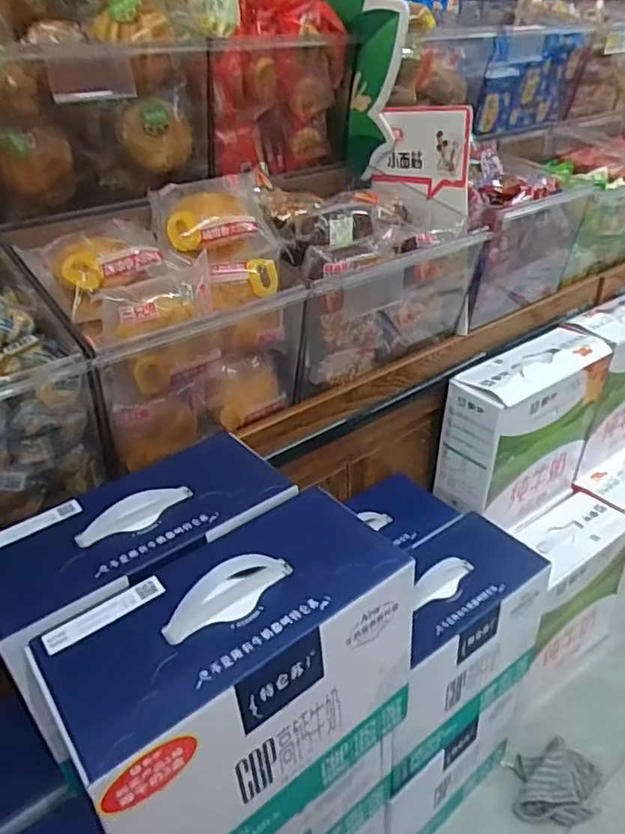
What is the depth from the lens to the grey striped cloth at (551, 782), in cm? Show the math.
Edges: (560, 737), (560, 826)
True size parallel to the image plane ≈ 13.3 cm
Size in pixels = 826 - 737 = 89 px
Focal length ≈ 590 px
Depth = focal length × true size / size in pixels = 590 × 13.3 / 89 = 88.2 cm
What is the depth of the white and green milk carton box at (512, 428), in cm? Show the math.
Edges: (562, 327), (501, 527)
True size parallel to the image plane ≈ 33.2 cm
Size in pixels = √((562 - 501)² + (527 - 327)²) = 209 px
Depth = focal length × true size / size in pixels = 590 × 33.2 / 209 = 93.7 cm
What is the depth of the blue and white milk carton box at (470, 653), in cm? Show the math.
Edges: (472, 514), (394, 791)
True size parallel to the image plane ≈ 36.7 cm
Size in pixels = √((472 - 394)² + (791 - 514)²) = 288 px
Depth = focal length × true size / size in pixels = 590 × 36.7 / 288 = 75.2 cm
